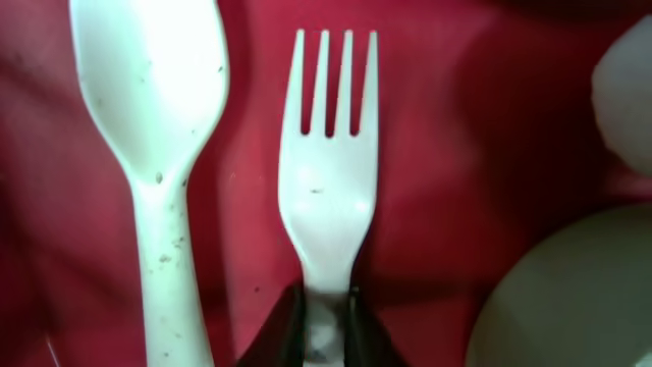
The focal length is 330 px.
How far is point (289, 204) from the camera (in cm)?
8.4
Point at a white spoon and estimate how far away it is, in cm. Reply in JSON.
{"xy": [150, 44], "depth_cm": 7.3}
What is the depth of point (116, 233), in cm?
8.9
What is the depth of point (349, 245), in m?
0.087
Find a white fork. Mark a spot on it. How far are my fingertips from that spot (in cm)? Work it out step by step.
Where the fingertips would meet: pixel (323, 301), depth ≈ 9.5 cm
White fork: pixel (327, 164), depth ≈ 8.4 cm
Ahead = object depth - fingertip depth = 8.4 - 9.5 = -1.1 cm
Right of the fingertips ≈ 0.1 cm
Down from the fingertips ≈ -3.9 cm
Total distance = √(ahead² + right² + down²) = √((-1.1)² + 0.1² + (-3.9)²) = 4.1 cm
